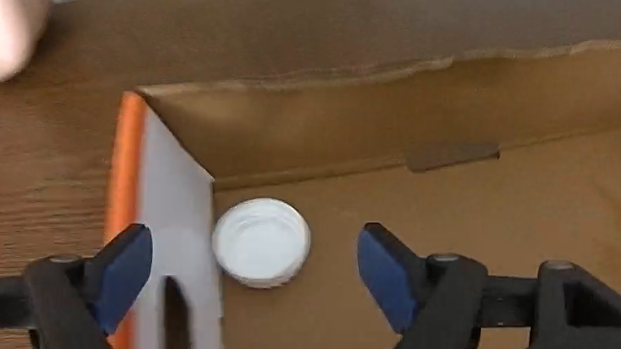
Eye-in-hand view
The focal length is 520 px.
- Not the length, the width: how wide is the small white round lid near <260, 242>? I need it in millimeters.
- Around 43 millimetres.
- Estimate how far from the lens the small white round lid near <260, 242> is. I need it in millimeters.
- Around 224 millimetres.
